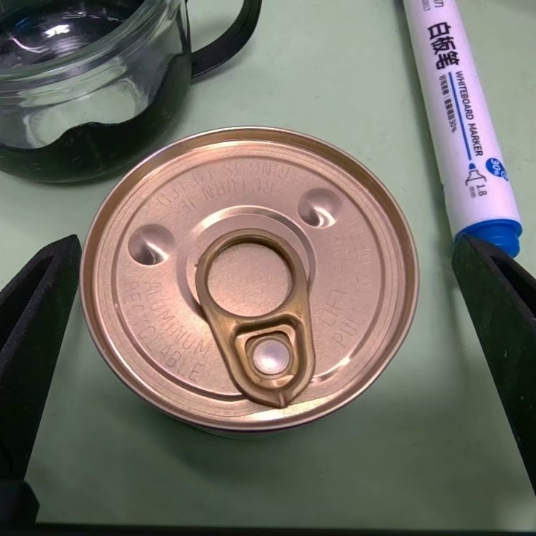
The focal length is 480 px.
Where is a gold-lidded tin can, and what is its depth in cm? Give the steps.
Pixel: (251, 265)
Opposite edges: (81, 279), (417, 279)
Apparent size = 417 − 81 = 336 px
Actual size ≈ 6.5 cm
Distance = focal length × actual size / apparent size = 480 × 6.5 / 336 = 9.3 cm
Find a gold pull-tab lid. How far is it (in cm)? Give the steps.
Pixel: (265, 343)
Opposite edges: (234, 231), (290, 401)
Apparent size = √((290 − 234)² + (401 − 231)²) = 179 px
Actual size ≈ 3.5 cm
Distance = focal length × actual size / apparent size = 480 × 3.5 / 179 = 9.4 cm
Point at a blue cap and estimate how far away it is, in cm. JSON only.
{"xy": [499, 231], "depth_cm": 12.0}
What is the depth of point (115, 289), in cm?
9.6
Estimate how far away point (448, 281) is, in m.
0.132
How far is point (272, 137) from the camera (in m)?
0.108
